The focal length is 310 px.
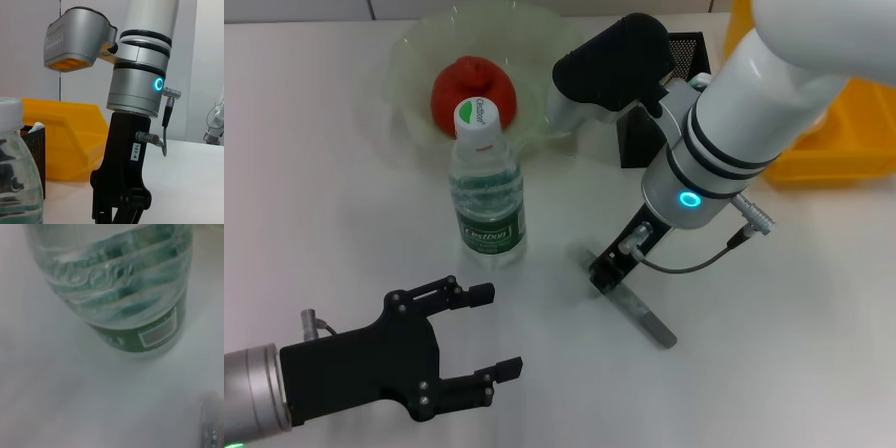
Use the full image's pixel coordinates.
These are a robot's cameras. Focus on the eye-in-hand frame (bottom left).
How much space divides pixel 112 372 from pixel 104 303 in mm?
107

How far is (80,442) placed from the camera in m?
0.203

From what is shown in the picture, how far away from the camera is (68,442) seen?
205 mm

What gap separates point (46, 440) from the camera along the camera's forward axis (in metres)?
0.208

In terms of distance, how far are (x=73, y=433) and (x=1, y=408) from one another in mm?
54

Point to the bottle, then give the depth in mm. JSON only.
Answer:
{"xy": [125, 284], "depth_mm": 103}

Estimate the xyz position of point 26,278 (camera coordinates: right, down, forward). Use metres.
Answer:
(-0.064, -0.044, 0.242)

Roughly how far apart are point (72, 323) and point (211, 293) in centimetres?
10.0

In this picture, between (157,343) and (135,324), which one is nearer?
(135,324)

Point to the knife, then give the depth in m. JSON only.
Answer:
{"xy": [212, 429], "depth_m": 0.189}

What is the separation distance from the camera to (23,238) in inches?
9.91

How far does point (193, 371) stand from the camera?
201 millimetres

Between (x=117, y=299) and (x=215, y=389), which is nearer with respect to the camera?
(x=117, y=299)

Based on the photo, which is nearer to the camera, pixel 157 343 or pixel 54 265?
pixel 54 265

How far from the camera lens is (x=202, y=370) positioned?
20.0cm

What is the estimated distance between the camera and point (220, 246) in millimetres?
219

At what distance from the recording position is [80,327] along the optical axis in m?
0.223

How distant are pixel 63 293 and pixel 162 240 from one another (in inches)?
1.46

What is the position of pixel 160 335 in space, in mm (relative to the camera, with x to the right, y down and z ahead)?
(25, 0, 159)
